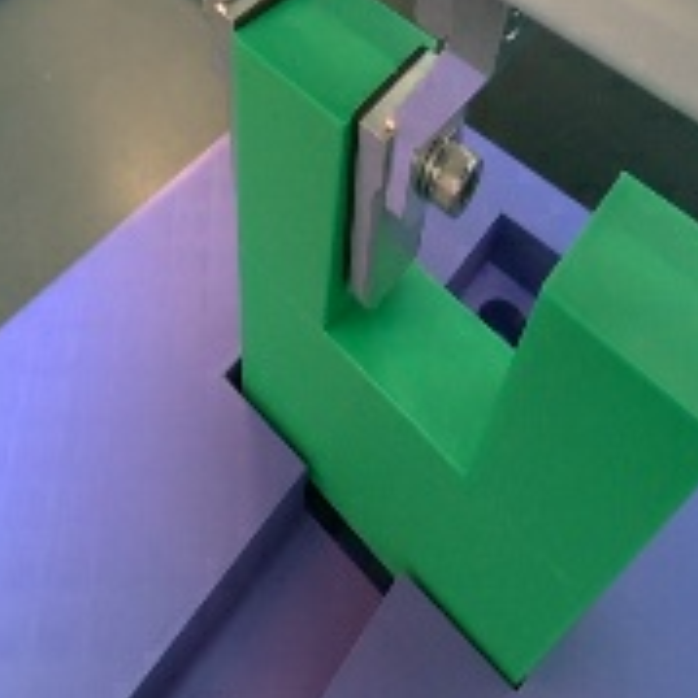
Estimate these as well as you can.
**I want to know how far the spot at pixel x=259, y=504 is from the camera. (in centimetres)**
Approximately 16.9cm

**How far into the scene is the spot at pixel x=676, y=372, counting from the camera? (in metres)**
Approximately 0.092m

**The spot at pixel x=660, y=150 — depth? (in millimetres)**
Approximately 292mm

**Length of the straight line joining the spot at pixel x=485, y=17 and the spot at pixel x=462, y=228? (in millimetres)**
Approximately 125mm

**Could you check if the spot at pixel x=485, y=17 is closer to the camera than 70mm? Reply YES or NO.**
NO

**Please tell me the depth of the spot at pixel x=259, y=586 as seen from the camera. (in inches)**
Approximately 7.1in

